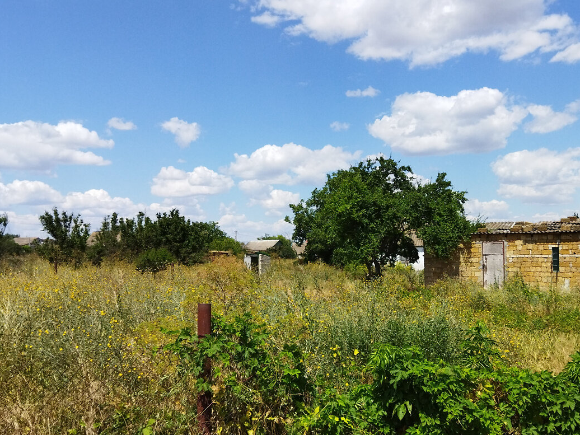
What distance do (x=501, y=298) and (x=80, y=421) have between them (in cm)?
1116

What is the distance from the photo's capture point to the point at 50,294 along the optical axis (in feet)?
29.1

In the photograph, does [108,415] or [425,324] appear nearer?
[108,415]

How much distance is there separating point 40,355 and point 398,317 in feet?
14.3

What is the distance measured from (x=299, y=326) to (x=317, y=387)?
1.39 metres

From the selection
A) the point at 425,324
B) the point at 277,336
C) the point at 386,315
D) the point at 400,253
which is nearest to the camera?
the point at 277,336

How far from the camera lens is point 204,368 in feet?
13.6

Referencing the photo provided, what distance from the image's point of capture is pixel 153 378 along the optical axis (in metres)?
4.55

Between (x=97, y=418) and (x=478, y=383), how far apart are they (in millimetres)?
3142

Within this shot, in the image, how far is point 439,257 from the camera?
72.0 feet

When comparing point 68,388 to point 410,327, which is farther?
point 410,327

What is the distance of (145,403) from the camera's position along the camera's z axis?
4249 millimetres

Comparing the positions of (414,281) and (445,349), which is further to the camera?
(414,281)

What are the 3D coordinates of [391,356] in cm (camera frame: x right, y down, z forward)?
(81, 111, 406)

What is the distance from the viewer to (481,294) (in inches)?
533

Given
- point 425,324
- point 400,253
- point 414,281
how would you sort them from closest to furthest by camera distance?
point 425,324 < point 414,281 < point 400,253

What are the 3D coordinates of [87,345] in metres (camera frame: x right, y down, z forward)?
(-2.15, 1.38, 5.73)

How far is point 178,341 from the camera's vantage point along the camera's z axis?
13.7ft

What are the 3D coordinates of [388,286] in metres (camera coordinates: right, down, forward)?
(2.65, 1.86, 13.72)

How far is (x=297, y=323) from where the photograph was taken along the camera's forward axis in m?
5.98

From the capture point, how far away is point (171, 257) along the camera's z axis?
79.4 ft

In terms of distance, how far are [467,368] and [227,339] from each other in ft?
6.66

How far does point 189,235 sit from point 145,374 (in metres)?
22.7
